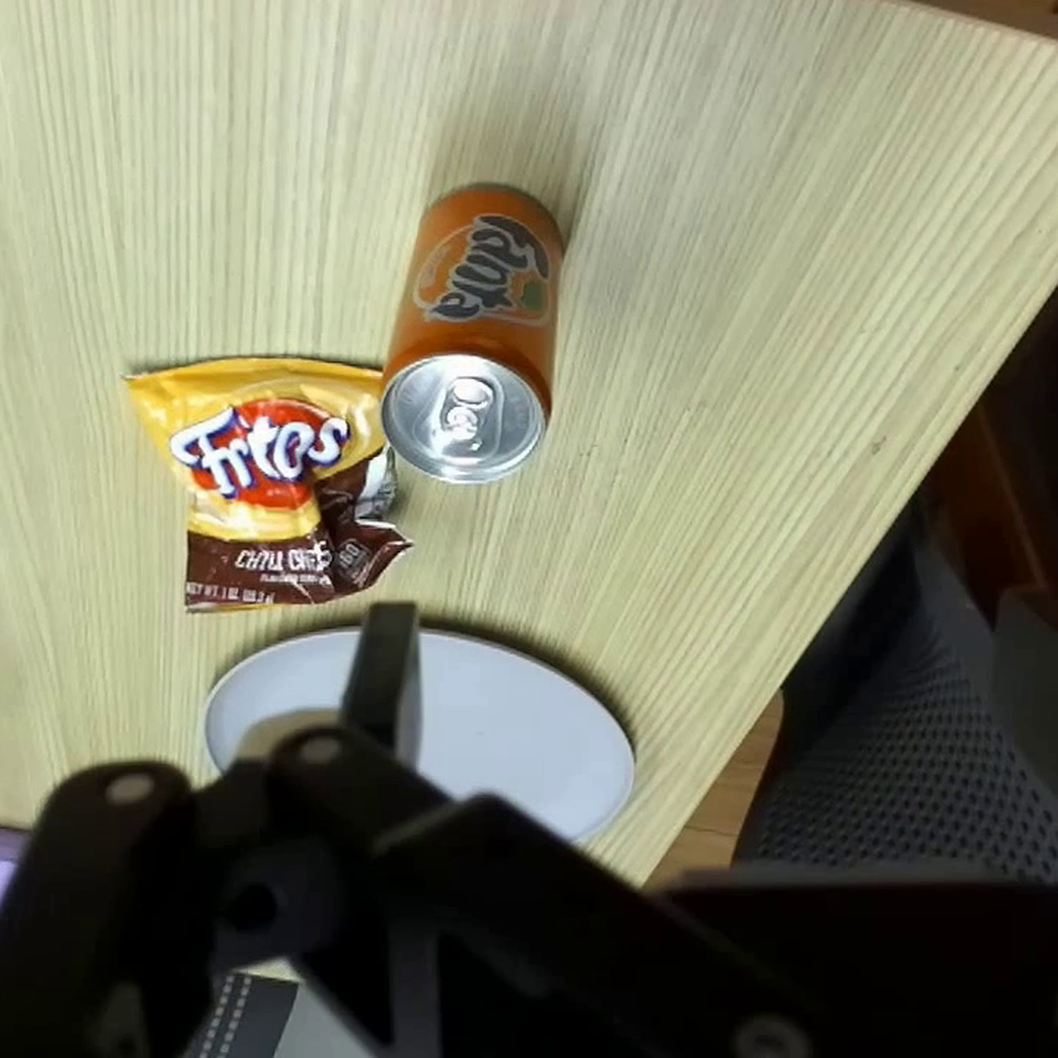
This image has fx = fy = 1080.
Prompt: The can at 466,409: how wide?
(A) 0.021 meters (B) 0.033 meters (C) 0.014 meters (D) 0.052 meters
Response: (D)

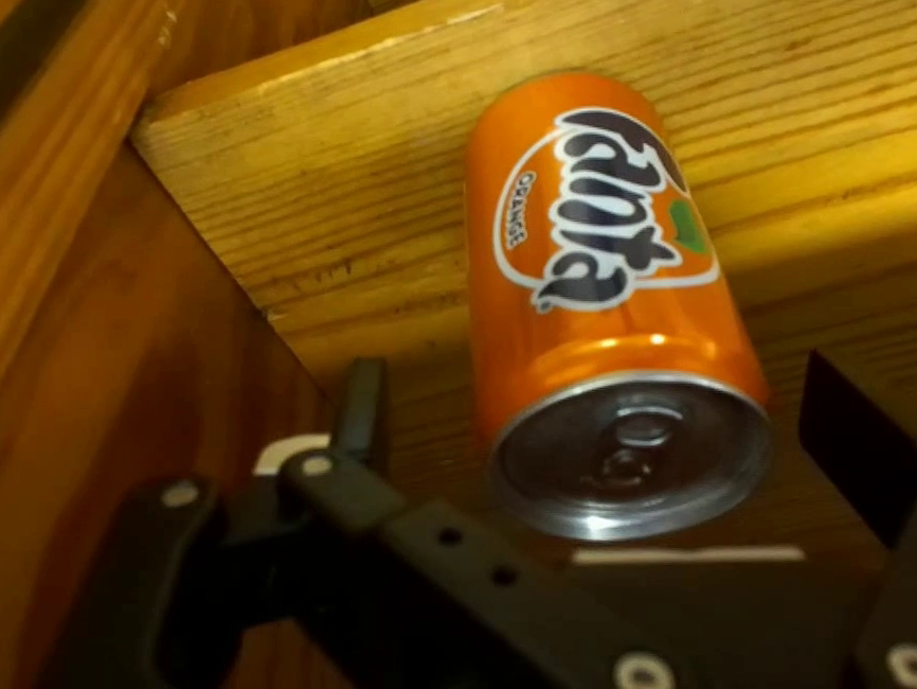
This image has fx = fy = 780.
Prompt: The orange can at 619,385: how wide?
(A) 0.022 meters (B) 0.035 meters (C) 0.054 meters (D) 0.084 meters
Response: (C)

